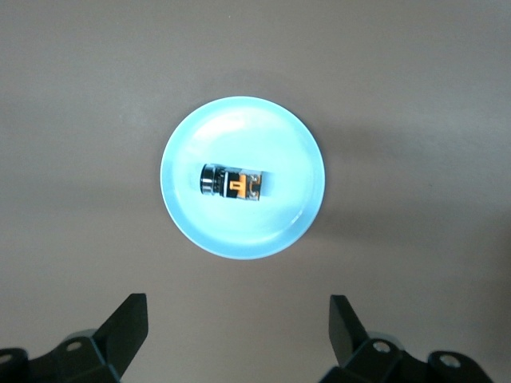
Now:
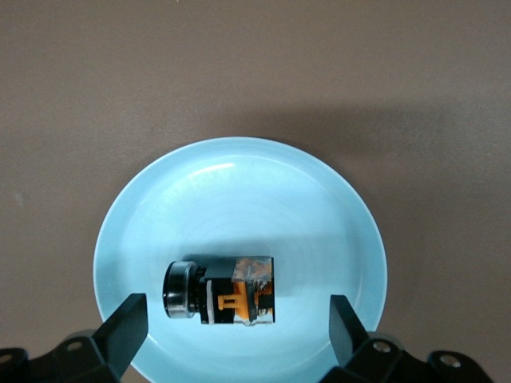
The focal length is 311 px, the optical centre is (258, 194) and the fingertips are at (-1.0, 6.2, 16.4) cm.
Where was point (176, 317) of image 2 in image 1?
[206, 193]
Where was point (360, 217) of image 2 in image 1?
[313, 152]
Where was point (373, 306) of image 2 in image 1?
[315, 203]
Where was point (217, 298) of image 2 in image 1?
[230, 182]
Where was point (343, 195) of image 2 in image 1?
[306, 138]
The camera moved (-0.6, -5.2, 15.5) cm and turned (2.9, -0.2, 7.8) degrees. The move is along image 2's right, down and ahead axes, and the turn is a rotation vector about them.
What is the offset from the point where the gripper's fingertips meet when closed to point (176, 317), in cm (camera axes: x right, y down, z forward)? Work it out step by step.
Match in image 1: (206, 193)
Lens distortion: small
Corrected for the turn = (206, 193) rotated by (-2.9, 0.2, -7.8) degrees = (208, 216)
Shift in y = 216 - 317 = -101 px
Pixels from centre = 216 - 194 = 22 px
Depth = (focal length × move down - pixels from centre × move ahead) / shift = (311 × (-5.2) - 22 × 15.5) / (-101) = (-1617.2 - 341) / (-101) = -1958.2 / (-101) = 19.4 cm
Right of the camera = (x - centre x) × depth / focal length = (176 - 258) × 19.4 / 311 = -5.1 cm
Down from the camera = (y - centre y) × depth / focal length = (317 - 194) × 19.4 / 311 = 7.7 cm
Offset = (right, down, depth) - fingertips = (-5.1, 7.7, 19.4) - (-1.0, 6.2, 16.4) = (-4.1, 1.5, 3.0) cm
Between the fingers? no
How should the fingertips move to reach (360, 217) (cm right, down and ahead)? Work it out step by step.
Match in image 1: (313, 152)
Lens distortion: small
Corrected for the turn = (313, 152) rotated by (-2.9, 0.2, -7.8) degrees = (309, 161)
Shift in y = 161 - 217 = -56 px
Pixels from centre = 161 - 194 = -33 px
Depth = (focal length × move down - pixels from centre × move ahead) / shift = (311 × (-5.2) - (-33) × 15.5) / (-56) = (-1617.2 - (-511.5)) / (-56) = -1105.7 / (-56) = 19.7 cm
Right of the camera = (x - centre x) × depth / focal length = (360 - 258) × 19.7 / 311 = 6.5 cm
Down from the camera = (y - centre y) × depth / focal length = (217 - 194) × 19.7 / 311 = 1.5 cm
Offset = (right, down, depth) - fingertips = (6.5, 1.5, 19.7) - (-1.0, 6.2, 16.4) = (7.5, -4.7, 3.3) cm
Between the fingers? no
